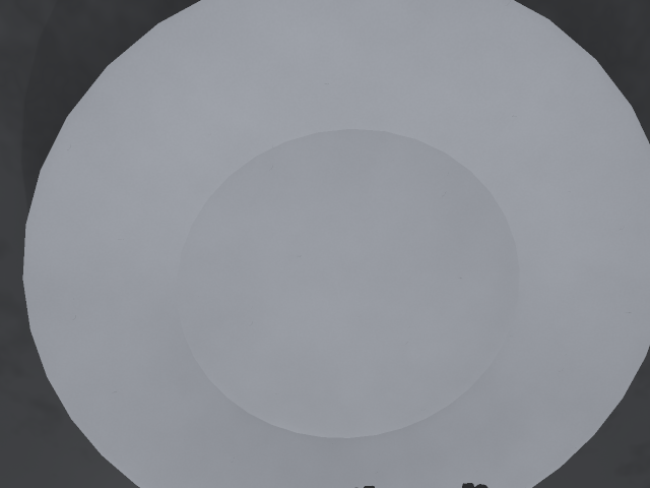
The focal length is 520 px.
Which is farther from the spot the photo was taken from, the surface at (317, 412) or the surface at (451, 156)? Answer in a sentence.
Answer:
It's the surface at (317, 412).
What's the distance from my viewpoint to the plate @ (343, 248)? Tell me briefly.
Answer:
Roughly 8.5 in.
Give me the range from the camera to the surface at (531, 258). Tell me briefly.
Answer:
Approximately 8.7 in.
